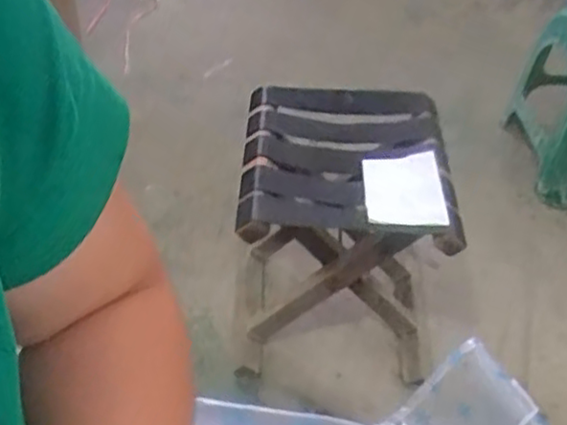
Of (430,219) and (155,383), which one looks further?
(430,219)

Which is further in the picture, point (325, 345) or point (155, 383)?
point (325, 345)

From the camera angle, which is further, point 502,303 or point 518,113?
point 518,113

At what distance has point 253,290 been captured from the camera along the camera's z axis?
109.9 centimetres

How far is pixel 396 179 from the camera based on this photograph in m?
0.891

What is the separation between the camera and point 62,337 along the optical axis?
0.342 meters

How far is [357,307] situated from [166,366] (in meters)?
0.744

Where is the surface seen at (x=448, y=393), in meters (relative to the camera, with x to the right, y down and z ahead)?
(0.113, 0.124, 0.484)

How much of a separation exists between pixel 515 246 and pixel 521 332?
0.809 ft

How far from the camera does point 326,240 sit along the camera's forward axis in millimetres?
929

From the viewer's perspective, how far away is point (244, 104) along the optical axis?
1.668 meters

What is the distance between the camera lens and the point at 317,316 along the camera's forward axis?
1049mm

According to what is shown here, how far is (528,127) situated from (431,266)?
0.429m

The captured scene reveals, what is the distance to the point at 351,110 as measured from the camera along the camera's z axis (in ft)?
3.256

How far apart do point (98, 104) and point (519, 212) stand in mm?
1128

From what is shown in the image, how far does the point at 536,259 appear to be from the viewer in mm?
1261

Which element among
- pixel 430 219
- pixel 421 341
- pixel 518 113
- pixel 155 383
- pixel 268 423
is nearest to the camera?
pixel 155 383

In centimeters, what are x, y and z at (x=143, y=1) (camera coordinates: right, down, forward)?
(-43.1, -64.8, 213.2)

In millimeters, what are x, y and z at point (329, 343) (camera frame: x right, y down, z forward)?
(69, 194, 1043)

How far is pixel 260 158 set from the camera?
91.8 centimetres

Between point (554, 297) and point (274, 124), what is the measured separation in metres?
0.560

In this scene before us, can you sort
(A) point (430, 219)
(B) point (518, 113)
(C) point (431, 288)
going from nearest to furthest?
(A) point (430, 219), (C) point (431, 288), (B) point (518, 113)

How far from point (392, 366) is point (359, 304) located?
0.331ft
